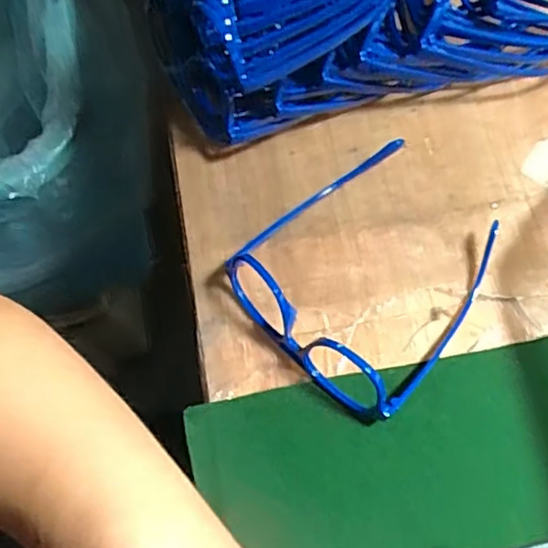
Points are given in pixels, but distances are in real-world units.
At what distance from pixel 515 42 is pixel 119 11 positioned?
0.527 meters

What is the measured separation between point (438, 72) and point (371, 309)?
0.516 ft

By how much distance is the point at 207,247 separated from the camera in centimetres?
38.8

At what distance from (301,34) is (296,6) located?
0.054ft

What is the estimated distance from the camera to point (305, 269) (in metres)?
0.381

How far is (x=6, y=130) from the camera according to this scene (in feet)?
3.151

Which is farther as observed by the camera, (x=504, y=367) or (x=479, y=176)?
(x=479, y=176)

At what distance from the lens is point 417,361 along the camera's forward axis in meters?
0.351

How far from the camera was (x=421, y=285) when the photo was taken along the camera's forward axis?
0.369 meters

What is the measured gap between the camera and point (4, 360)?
251 mm

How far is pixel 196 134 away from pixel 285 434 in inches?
7.96

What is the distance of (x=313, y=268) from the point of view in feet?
1.249

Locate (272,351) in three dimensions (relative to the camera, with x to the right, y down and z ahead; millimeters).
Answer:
(0, 44, 362)

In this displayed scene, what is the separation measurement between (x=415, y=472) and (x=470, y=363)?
0.067 metres

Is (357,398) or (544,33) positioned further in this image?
(544,33)

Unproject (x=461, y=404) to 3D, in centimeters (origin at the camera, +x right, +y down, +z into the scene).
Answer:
(10.3, 7.2, 33.9)

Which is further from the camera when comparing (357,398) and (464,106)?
(464,106)

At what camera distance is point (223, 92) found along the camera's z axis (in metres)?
0.380

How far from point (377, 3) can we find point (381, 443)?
241 mm

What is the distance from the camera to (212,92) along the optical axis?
41.4cm

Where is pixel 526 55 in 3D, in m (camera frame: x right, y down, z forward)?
(0.163, -0.141, 0.399)
